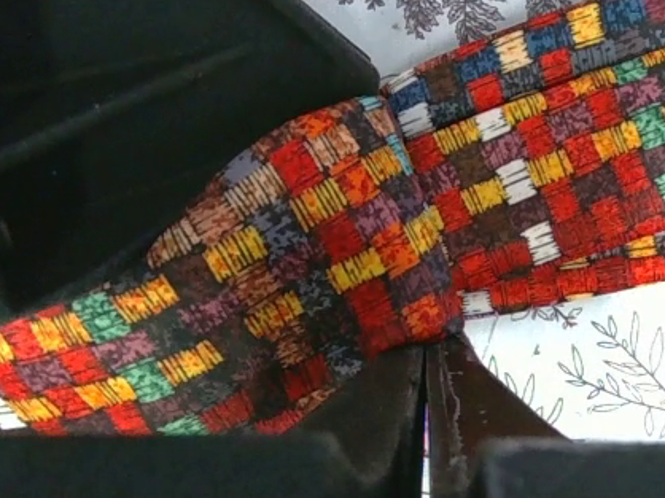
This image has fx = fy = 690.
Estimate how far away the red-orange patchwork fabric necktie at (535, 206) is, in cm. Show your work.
Physical size ≈ 5.5 cm
Edges: (487, 40), (562, 298)
Apparent size = √((562 − 487)² + (298 − 40)²) = 269 px
Depth = focal length × physical size ÷ apparent size = 690 × 5.5 ÷ 269 = 14.1 cm
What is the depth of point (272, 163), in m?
0.102
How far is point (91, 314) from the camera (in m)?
0.101
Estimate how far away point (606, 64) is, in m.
0.136
